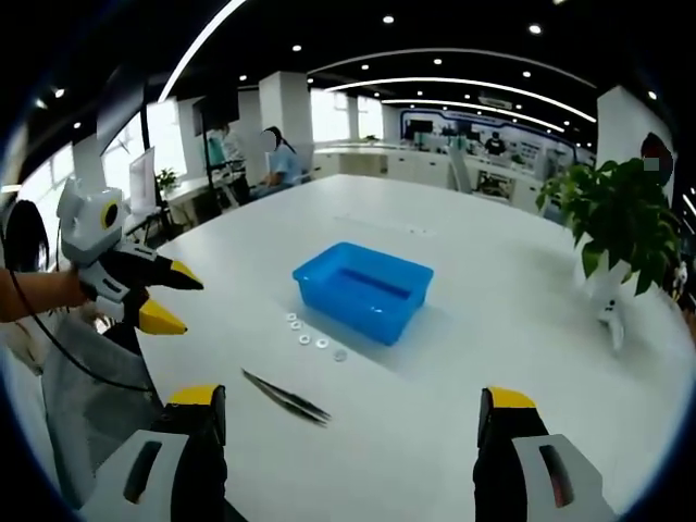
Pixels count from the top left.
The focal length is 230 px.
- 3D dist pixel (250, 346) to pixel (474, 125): 590 centimeters
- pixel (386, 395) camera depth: 22 centimeters
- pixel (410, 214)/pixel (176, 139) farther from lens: pixel (176, 139)
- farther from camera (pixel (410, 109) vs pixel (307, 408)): pixel (410, 109)
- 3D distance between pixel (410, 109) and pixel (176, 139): 548 centimeters
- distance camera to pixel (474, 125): 390 centimeters
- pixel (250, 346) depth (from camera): 27 centimeters
